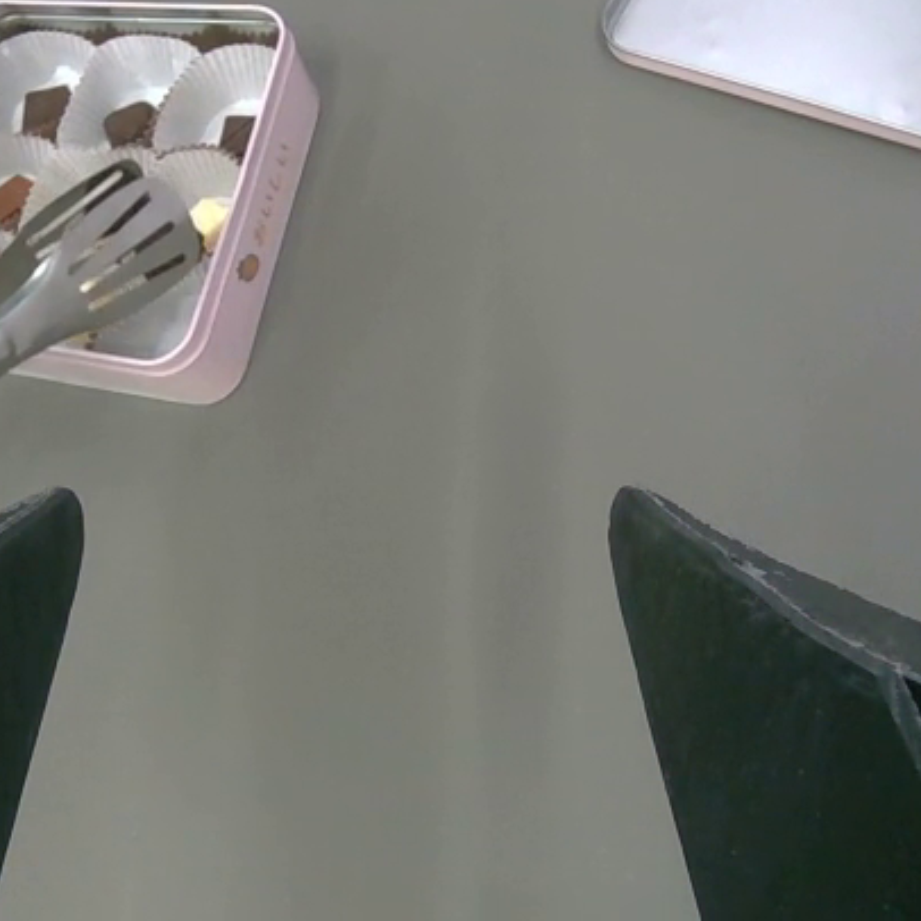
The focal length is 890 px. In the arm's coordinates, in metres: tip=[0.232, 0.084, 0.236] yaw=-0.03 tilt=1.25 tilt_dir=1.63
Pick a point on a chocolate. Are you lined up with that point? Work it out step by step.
Chocolate: at (5, 200)
Where the gripper would land if lowered vertically: (488, 633)
Offset right in the image ≈ -0.231 m
Offset up in the image ≈ 0.214 m
Image right, in the arm's axes = (cos(yaw), sin(yaw)) = (cos(-0.03), sin(-0.03)) = (1.000, -0.030)
Image up, in the arm's axes = (-sin(yaw), cos(yaw)) = (0.030, 1.000)
Move = offset right * image right + offset up * image up = -0.231 * (1.000, -0.030) + 0.214 * (0.030, 1.000) = (-0.225, 0.221) m
Goal = tip + move = (0.232, 0.084) + (-0.225, 0.221) = (0.007, 0.305) m
Length of the move = sqrt((-0.225)^2 + 0.221^2) = 0.315 m
Lined up (within 0.02 m)? 0.315 >= 0.02, so no
